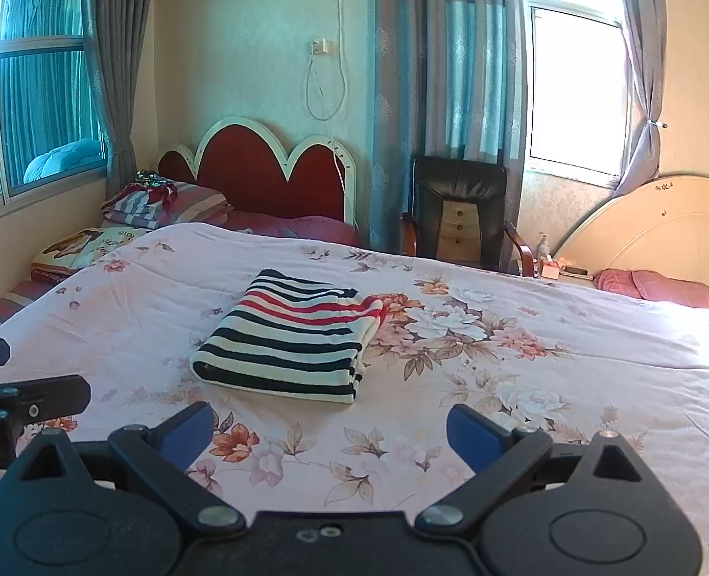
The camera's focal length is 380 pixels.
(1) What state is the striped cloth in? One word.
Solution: Folded
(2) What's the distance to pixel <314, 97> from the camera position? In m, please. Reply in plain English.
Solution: From the lens, pixel <314, 97> is about 1.95 m away.
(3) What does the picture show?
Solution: A robot gripper faces a folded striped cloth lying on a floral bedspread in a bedroom with curtained windows and a black chair.
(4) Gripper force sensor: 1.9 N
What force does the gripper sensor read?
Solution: The gripper force sensor reads 1.9 N.
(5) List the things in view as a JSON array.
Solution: ["bed", "floral bedspread", "striped cloth", "headboards", "pillows", "black chair", "curtains", "windows", "wall socket", "cable", "robot gripper"]
